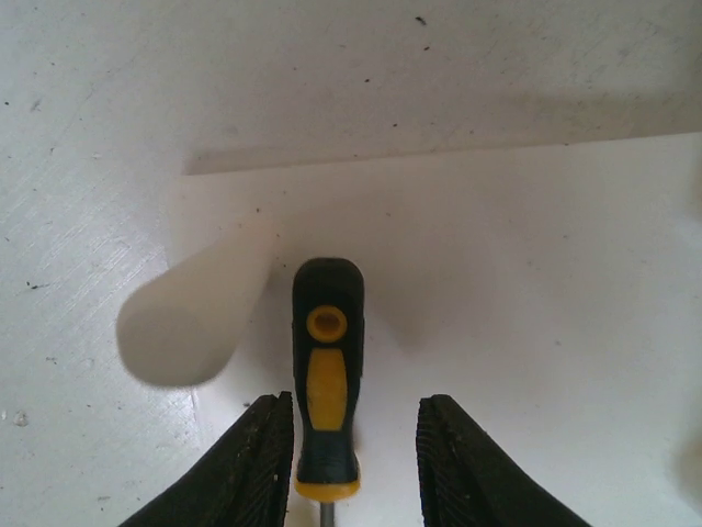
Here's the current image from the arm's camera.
(1) Of the white plate at column 493, row 275 and the black-and-yellow screwdriver at column 327, row 373, which one is farther from the camera?
Solution: The white plate.
(2) In terms of depth, which comes first from the camera: the white peg at column 192, row 318 or the surface at column 539, row 438?
Solution: The white peg at column 192, row 318.
(3) Nearer to camera: the surface at column 465, row 489, or the surface at column 181, row 198?
Solution: The surface at column 465, row 489.
(4) Distance of the surface at column 577, row 24 from the lens? I need it in centimeters. Roughly is fine.
Solution: 11 centimeters.
(5) What's the camera's distance to the surface at column 212, row 119? I need it in centimeters. Roughly is fine.
Solution: 11 centimeters.
(6) What is the true 3D distance from the black-and-yellow screwdriver at column 327, row 373 to the white peg at column 192, row 318? I need it in centimeters. Roughly is fine.
Solution: 4 centimeters.
(7) Next, the distance between the surface at column 577, row 24 and the white plate at column 493, row 275. I need it in centimeters. Roughly is fine.
Solution: 7 centimeters.
(8) Find the distance between the surface at column 510, row 81 and the camera. I need it in centimeters. Roughly is fine.
Solution: 11 centimeters.
